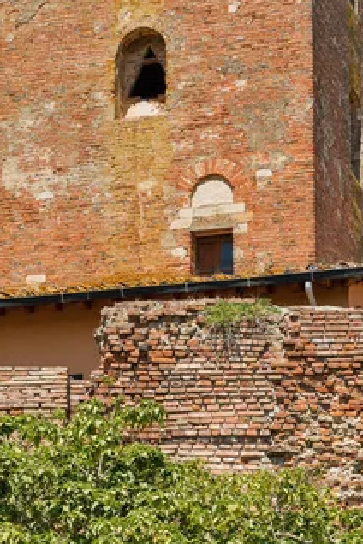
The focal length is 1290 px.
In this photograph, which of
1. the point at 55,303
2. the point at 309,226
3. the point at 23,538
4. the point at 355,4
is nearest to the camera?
the point at 23,538

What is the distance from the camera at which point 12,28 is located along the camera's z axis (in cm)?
2081

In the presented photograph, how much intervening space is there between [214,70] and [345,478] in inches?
373

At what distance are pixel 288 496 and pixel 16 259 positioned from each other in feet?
35.2

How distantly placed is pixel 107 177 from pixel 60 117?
1.33 metres

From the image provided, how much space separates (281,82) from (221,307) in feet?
25.2

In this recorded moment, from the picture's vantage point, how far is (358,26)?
21499 mm

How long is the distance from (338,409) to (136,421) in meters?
2.23

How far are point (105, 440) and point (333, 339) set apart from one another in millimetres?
2983

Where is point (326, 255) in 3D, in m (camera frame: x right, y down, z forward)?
(2.09, -0.23, 18.59)

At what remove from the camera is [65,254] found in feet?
63.6

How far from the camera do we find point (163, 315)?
481 inches

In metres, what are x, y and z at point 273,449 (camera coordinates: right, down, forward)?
(0.82, 1.59, 11.56)

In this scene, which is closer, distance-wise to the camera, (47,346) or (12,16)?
(47,346)

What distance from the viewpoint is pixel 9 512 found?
9341 mm

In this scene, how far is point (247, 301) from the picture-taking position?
12.1 metres

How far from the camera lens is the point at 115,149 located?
64.5 ft

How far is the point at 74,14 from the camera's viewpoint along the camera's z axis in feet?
67.4

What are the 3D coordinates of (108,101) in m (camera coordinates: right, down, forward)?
(-1.12, -2.62, 19.93)

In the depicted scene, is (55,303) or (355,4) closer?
(55,303)

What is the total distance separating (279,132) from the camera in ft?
61.8

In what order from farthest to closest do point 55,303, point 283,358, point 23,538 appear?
1. point 55,303
2. point 283,358
3. point 23,538

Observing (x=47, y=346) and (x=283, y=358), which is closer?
(x=283, y=358)
